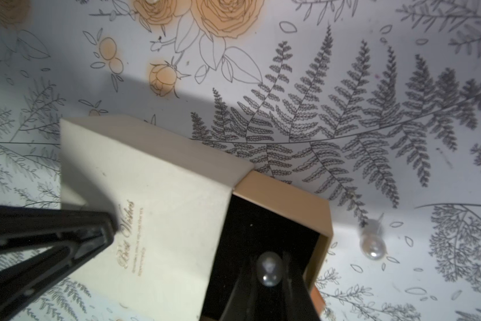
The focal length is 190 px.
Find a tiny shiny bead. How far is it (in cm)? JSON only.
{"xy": [269, 262], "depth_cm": 7.7}
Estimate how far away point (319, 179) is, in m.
0.112
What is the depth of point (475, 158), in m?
0.096
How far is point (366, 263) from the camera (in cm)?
11.8
